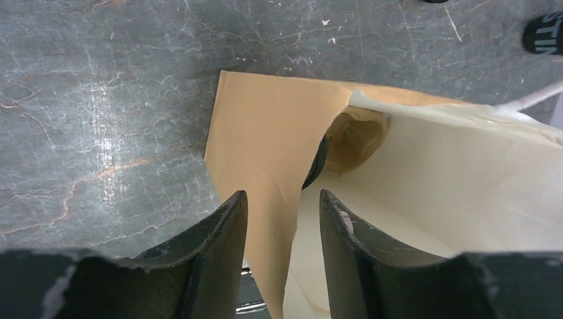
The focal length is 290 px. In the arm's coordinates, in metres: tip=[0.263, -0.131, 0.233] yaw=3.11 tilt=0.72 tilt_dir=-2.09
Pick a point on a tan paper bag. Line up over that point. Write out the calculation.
Tan paper bag: pixel (456, 187)
Going straight down, the gripper lands at: (282, 196)
Error right in the picture ≈ 0.198 m
Error up in the picture ≈ -0.041 m (measured in the arm's xy plane; from this camera angle, the point appears above the landing spot)
Picture right, in the arm's axes = (cos(yaw), sin(yaw)) = (cos(3.11), sin(3.11)) = (-1.000, 0.032)
Picture up, in the arm's axes = (-sin(yaw), cos(yaw)) = (-0.032, -1.000)
Move = error right × picture right + error up × picture up = 0.198 × (-1.000, 0.032) + (-0.041) × (-0.032, -1.000) = (-0.197, 0.047) m
New position = tip + move = (0.263, -0.131) + (-0.197, 0.047) = (0.066, -0.084) m
Distance to move = √((-0.197)² + 0.047²) = 0.203 m
Lined up to begin with (within 0.02 m)? 0.203 ≥ 0.02, so no
